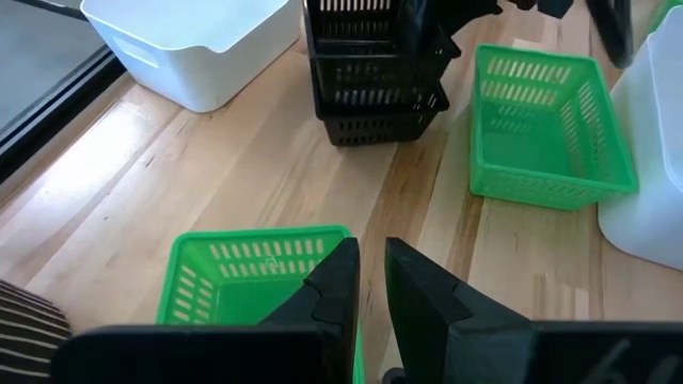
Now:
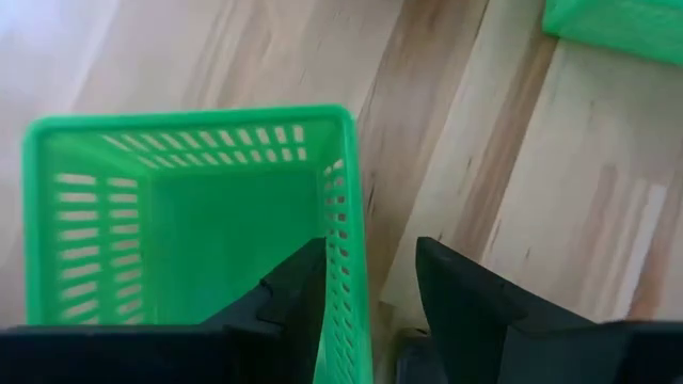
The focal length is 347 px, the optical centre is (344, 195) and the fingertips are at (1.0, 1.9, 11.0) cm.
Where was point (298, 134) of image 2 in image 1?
[319, 246]
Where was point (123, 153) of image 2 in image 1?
[214, 260]
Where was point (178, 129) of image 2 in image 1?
[253, 240]
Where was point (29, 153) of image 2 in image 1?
[174, 253]
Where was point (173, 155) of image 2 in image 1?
[241, 263]
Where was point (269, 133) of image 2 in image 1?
[302, 245]
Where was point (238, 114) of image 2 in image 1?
[287, 230]
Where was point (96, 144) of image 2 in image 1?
[203, 252]
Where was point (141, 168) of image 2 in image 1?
[218, 275]
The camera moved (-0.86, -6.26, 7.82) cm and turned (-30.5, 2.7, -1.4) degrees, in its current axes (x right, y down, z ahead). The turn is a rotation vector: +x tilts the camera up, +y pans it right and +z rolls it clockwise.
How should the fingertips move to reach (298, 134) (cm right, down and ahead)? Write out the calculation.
Same point in image 1: (319, 246)
Lens distortion: small
With the camera's turn undone = (319, 246) rotated by (30.5, -2.7, 1.4) degrees = (301, 53)
Shift in y = 53 - 134 = -81 px
Pixels from centre = 53 - 195 = -142 px
Depth = (focal length * move down - pixels from centre * move ahead) / shift = (347 * (-6.26) - (-142) * 7.82) / (-81) = (-2172.22 - (-1110.44)) / (-81) = -1061.78 / (-81) = 13.1 cm
Right of the camera = (x - centre x) * depth / focal length = (298 - 344) * 13.1 / 347 = -1.7 cm
Down from the camera = (y - centre y) * depth / focal length = (134 - 195) * 13.1 / 347 = -2.3 cm
From the fingertips = (right, down, depth) - fingertips = (-1.7, -2.3, 13.1) - (1.0, 1.9, 11.0) = (-2.7, -4.2, 2.1) cm
Between the fingers? no
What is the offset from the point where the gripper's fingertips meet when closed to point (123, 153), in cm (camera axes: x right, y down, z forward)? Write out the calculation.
Same point in image 1: (214, 260)
Lens distortion: small
With the camera's turn undone = (214, 260) rotated by (30.5, -2.7, 1.4) degrees = (189, 65)
Shift in y = 65 - 153 = -88 px
Pixels from centre = 65 - 195 = -130 px
Depth = (focal length * move down - pixels from centre * move ahead) / shift = (347 * (-6.26) - (-130) * 7.82) / (-88) = (-2172.22 - (-1016.6)) / (-88) = -1155.62 / (-88) = 13.1 cm
Right of the camera = (x - centre x) * depth / focal length = (123 - 344) * 13.1 / 347 = -8.3 cm
Down from the camera = (y - centre y) * depth / focal length = (153 - 195) * 13.1 / 347 = -1.6 cm
From the fingertips = (right, down, depth) - fingertips = (-8.3, -1.6, 13.1) - (1.0, 1.9, 11.0) = (-9.3, -3.5, 2.1) cm
Between the fingers? no
